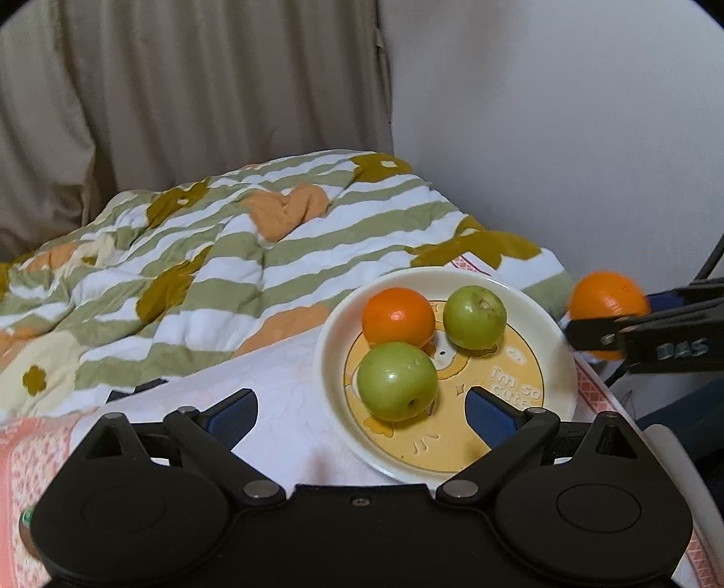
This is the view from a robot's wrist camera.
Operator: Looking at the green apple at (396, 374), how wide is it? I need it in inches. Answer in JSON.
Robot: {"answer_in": 2}
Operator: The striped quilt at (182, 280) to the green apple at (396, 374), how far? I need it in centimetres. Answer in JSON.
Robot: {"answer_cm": 56}
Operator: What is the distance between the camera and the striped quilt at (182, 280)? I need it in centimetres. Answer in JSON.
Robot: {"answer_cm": 60}
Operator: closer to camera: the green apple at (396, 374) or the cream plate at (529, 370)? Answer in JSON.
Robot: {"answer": "green apple"}
